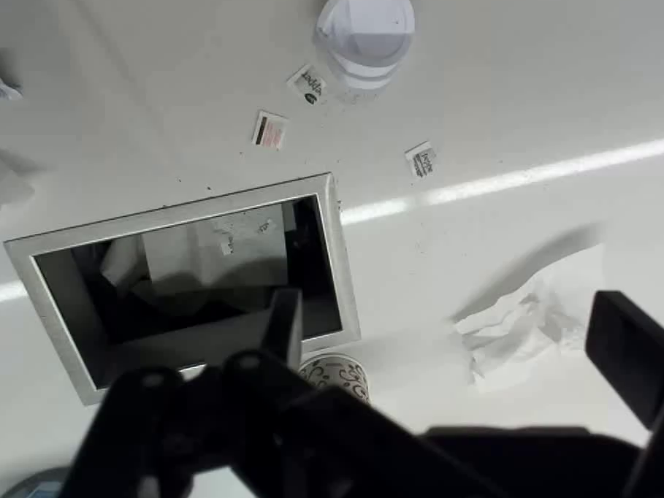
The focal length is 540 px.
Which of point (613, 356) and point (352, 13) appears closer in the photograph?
point (613, 356)

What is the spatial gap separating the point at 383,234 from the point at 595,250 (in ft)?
0.726

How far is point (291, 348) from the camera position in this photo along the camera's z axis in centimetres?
13.1

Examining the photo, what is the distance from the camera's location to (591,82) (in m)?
0.483

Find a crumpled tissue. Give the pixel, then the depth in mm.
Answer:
(529, 318), 557 mm

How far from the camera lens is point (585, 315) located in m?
0.580

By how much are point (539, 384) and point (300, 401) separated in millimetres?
614

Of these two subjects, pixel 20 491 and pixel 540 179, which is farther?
pixel 20 491

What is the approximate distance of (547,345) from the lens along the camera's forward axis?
58.3cm

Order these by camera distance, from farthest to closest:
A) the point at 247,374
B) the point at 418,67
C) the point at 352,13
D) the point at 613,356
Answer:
the point at 418,67 → the point at 352,13 → the point at 613,356 → the point at 247,374

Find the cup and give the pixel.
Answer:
(339, 377)

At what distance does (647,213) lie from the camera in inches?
21.79

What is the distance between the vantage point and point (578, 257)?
0.544 meters

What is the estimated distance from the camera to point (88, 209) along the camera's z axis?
0.466m

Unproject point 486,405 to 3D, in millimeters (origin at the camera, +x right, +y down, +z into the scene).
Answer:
(186, 188, 639)

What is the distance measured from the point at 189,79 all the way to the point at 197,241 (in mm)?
254

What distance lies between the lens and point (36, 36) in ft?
1.325

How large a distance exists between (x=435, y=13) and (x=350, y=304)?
28.0cm

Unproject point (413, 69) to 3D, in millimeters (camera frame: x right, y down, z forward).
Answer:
(70, -153, 456)
